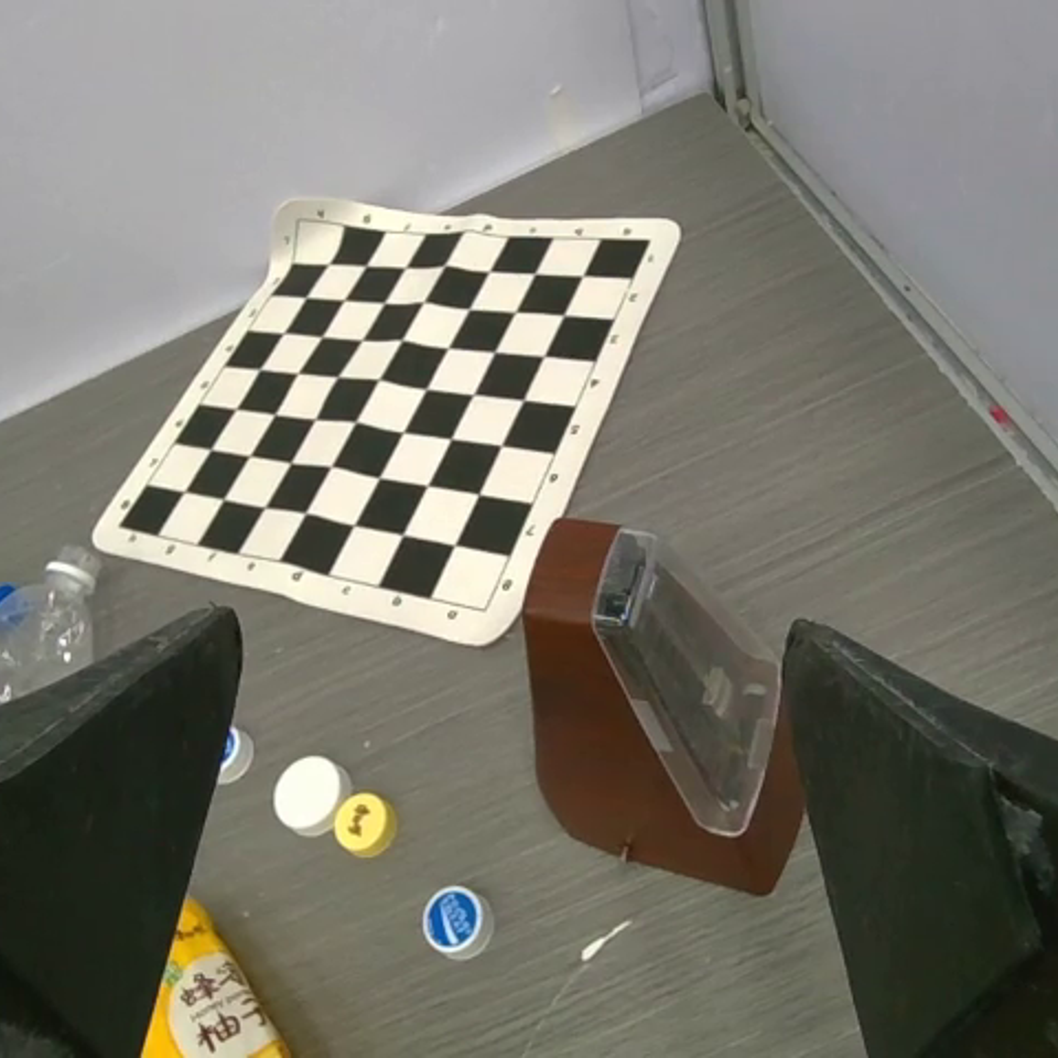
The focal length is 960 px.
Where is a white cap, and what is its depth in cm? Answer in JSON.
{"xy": [314, 783], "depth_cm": 49.9}
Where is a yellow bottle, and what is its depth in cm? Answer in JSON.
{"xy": [203, 1012], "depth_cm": 41.0}
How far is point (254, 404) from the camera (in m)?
0.69
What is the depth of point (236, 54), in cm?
65.1
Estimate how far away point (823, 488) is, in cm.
51.4
